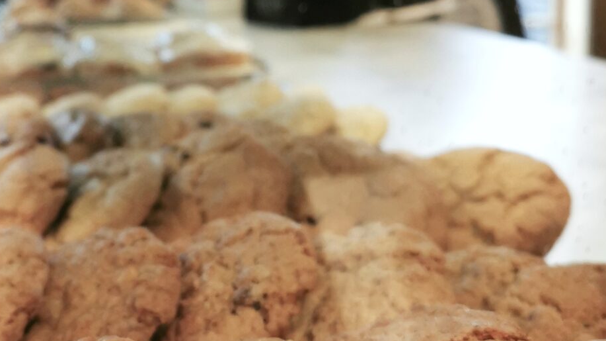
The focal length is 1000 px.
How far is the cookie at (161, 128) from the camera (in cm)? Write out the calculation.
Endpoints: (110, 127), (201, 124)
Actual size ≈ 4.5 cm
Size in pixels = sqrt((201 - 110)^2 + (127 - 124)^2) = 91 px
Distance = focal length * actual size / size in pixels = 1000 * 4.5 / 91 = 49.5 cm
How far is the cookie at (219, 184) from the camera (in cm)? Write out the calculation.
Endpoints: (147, 218), (291, 182)
Actual size ≈ 5.8 cm
Size in pixels = sqrt((291 - 147)^2 + (218 - 182)^2) = 148 px
Distance = focal length * actual size / size in pixels = 1000 * 5.8 / 148 = 39.2 cm
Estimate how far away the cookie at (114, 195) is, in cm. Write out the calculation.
Endpoints: (50, 236), (161, 153)
Actual size ≈ 5.4 cm
Size in pixels = sqrt((161 - 50)^2 + (236 - 153)^2) = 139 px
Distance = focal length * actual size / size in pixels = 1000 * 5.4 / 139 = 38.8 cm
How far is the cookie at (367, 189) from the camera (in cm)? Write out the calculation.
Endpoints: (290, 186), (444, 204)
Actual size ≈ 6.0 cm
Size in pixels = sqrt((444 - 290)^2 + (204 - 186)^2) = 155 px
Distance = focal length * actual size / size in pixels = 1000 * 6.0 / 155 = 38.7 cm
